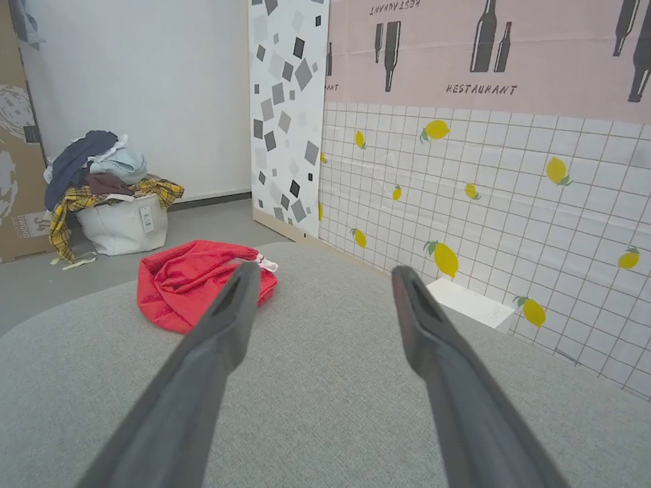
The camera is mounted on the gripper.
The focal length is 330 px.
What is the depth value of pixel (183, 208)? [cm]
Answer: It's 197.0 cm away.
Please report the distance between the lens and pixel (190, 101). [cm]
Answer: That's 178.2 cm.
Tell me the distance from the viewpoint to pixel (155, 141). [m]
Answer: I'd estimate 1.741 m.
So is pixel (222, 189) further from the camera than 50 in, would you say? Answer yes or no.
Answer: yes
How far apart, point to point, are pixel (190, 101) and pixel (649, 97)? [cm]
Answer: Around 184.3 cm, point to point.
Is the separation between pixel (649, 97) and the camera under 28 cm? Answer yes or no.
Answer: no
